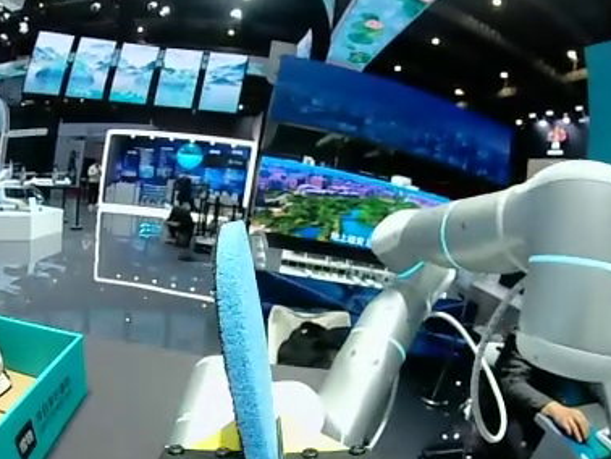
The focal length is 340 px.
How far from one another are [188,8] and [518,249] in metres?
6.412

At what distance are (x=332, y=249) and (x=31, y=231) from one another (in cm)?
448.8

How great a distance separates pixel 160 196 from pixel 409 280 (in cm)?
581.7

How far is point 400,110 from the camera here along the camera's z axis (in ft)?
7.416

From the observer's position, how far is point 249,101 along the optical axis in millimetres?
5866

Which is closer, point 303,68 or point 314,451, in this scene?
point 314,451

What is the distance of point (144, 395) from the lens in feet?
2.024

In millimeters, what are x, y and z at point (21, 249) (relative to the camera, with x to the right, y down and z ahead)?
(-4059, 78, 3699)

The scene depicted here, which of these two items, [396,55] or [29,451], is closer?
[29,451]

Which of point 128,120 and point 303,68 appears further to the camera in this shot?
point 128,120

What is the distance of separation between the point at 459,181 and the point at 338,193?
39.86 inches

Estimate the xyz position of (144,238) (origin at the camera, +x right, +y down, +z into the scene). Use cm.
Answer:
(-274.1, 7.6, 543.1)

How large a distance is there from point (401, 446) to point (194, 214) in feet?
16.416

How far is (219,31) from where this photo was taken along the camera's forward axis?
5521mm

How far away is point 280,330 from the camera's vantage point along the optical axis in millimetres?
1716

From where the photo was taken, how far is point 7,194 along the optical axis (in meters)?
3.950

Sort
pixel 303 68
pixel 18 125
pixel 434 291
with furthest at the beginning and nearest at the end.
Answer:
pixel 18 125 > pixel 303 68 > pixel 434 291

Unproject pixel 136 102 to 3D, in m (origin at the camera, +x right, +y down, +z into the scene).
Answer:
(-2.998, -2.465, 5.465)

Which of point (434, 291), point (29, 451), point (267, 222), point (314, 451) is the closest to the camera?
point (314, 451)

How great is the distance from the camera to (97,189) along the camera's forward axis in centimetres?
551.2

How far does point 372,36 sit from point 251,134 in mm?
2724

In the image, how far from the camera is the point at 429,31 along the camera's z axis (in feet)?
14.605

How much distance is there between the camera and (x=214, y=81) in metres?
5.707
